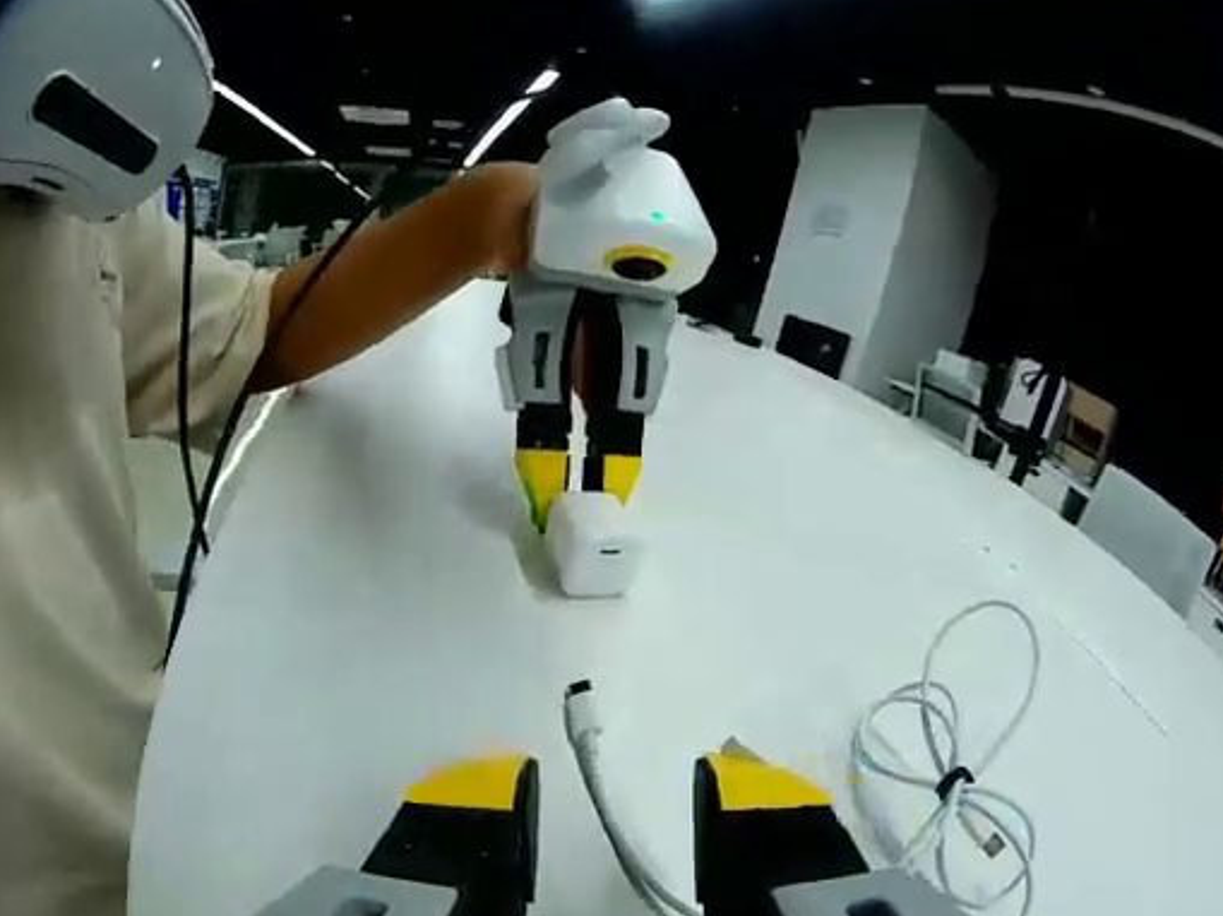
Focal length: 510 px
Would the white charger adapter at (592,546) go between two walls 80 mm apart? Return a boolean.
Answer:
True
